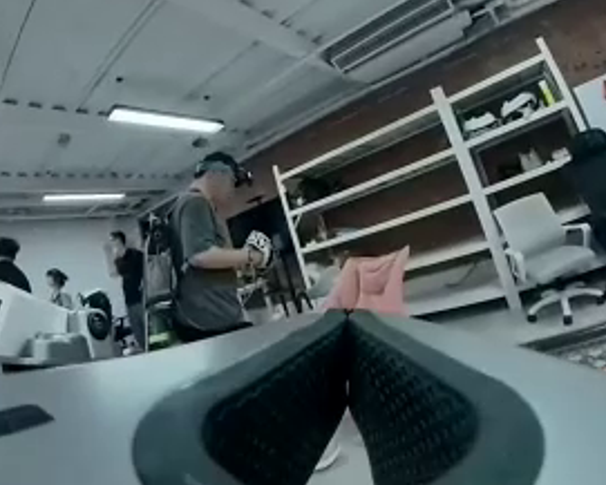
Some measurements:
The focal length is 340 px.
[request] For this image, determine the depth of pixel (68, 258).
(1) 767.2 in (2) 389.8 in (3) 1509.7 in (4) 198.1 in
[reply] (4)
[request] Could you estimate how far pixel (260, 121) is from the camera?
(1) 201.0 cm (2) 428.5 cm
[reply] (2)
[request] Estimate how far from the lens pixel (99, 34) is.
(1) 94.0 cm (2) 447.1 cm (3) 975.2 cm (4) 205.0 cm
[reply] (4)
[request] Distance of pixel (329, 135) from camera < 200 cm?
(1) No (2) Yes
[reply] (1)
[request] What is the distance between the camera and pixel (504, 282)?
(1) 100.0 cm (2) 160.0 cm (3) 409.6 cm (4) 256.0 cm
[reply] (4)
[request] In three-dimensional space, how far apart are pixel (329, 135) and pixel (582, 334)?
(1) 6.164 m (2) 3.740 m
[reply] (2)
